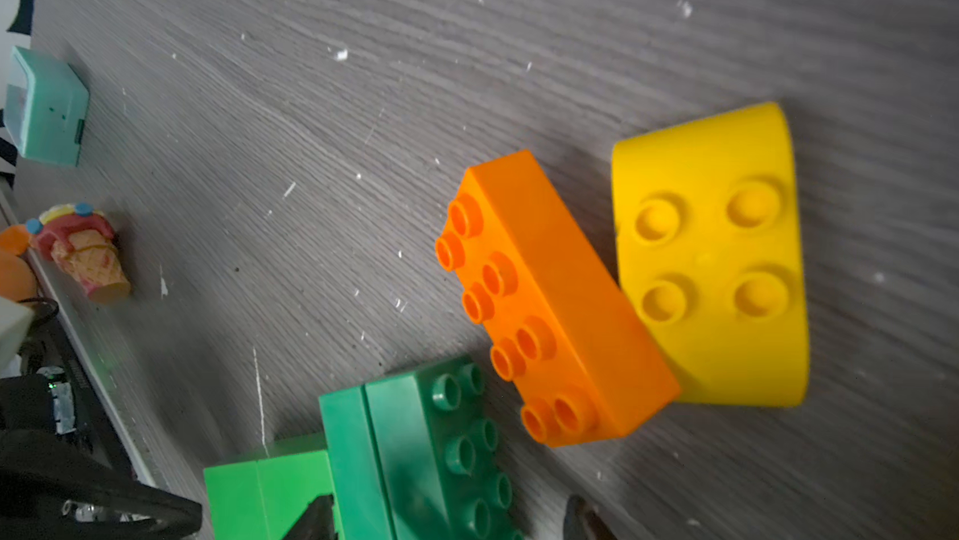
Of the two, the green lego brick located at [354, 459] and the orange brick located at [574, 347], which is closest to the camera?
The orange brick.
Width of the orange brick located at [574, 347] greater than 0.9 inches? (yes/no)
Yes
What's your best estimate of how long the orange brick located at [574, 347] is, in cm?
It comes to about 6 centimeters.
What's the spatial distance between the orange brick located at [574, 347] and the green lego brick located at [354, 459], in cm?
Estimated: 7 centimeters.
